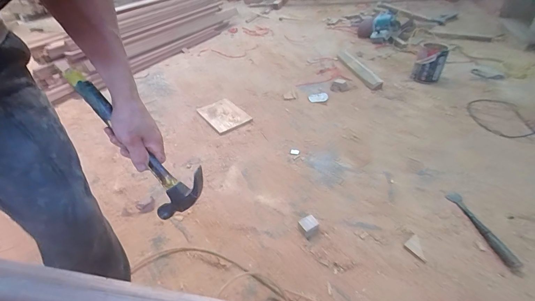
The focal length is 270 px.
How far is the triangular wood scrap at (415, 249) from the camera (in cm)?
85.6
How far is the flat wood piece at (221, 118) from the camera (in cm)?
154.2
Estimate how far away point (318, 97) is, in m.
1.65
